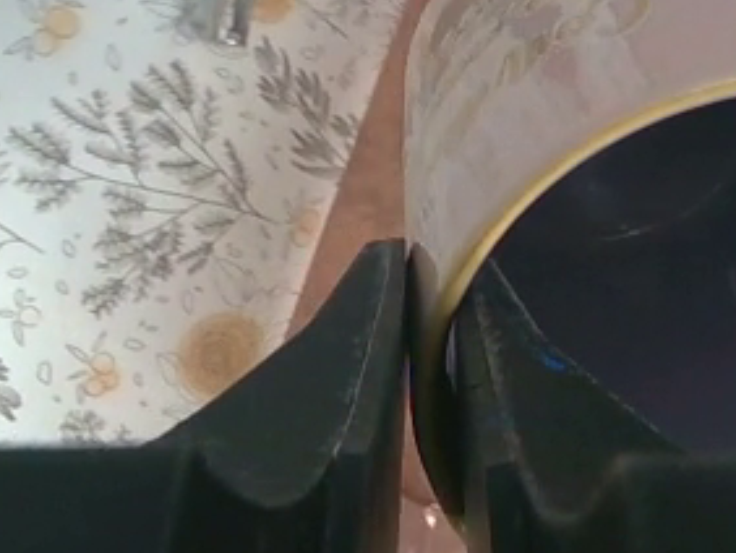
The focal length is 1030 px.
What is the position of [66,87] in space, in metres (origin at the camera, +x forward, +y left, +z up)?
(0.396, 0.115, 0.073)

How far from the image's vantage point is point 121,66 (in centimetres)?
40.5

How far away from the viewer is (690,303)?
0.637 ft

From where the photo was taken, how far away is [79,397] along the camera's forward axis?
16.80 inches

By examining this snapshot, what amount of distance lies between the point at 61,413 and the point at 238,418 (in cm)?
35.6

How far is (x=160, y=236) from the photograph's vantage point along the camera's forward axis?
0.430m

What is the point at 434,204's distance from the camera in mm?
136

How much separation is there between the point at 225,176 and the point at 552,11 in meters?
0.306

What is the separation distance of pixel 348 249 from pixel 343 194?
26mm

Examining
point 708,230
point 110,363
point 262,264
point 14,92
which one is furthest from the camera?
point 262,264

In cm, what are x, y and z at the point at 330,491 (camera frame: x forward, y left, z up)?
(7.0, 0.2, -1.4)

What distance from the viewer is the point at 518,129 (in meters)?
0.125

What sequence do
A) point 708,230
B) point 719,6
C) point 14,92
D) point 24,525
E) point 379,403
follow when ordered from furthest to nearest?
point 14,92 > point 708,230 > point 719,6 > point 379,403 > point 24,525

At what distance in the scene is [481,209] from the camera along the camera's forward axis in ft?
0.395

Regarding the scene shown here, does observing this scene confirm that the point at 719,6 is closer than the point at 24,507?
No

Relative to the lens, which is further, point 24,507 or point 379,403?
point 379,403

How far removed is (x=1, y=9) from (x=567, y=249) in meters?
0.258

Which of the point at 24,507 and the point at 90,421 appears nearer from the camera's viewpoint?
the point at 24,507

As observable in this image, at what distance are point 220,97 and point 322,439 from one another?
36.4cm

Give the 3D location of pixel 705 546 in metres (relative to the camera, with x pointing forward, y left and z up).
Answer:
(0.033, -0.011, -0.009)

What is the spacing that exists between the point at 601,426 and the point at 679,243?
132mm

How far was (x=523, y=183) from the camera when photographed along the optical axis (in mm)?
116

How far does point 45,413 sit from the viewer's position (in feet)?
1.380
